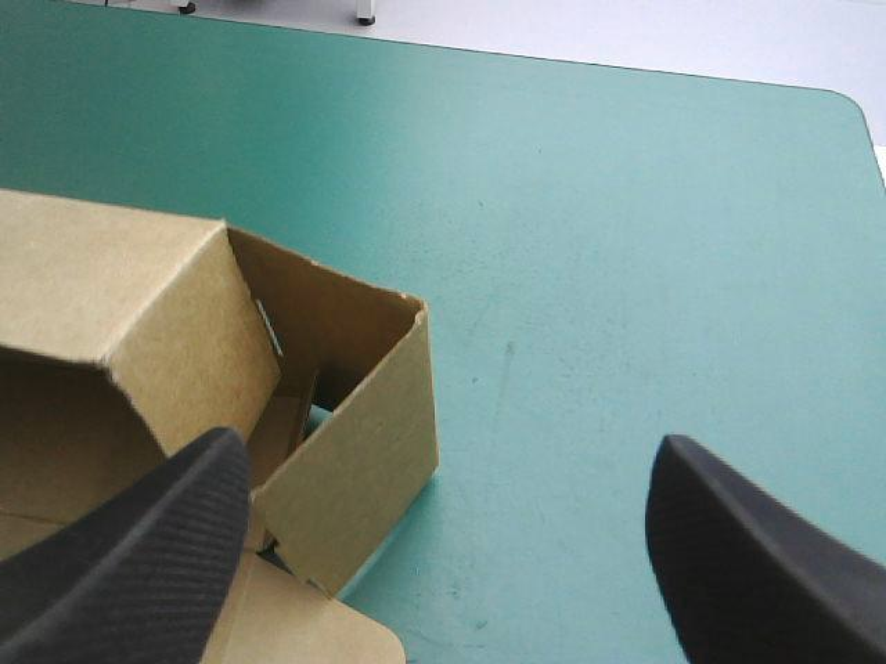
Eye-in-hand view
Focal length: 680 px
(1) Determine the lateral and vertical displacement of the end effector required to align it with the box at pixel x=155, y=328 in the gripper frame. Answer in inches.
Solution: Left 5.1 in, down 1.9 in
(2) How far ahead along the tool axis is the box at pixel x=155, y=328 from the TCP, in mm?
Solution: 179 mm
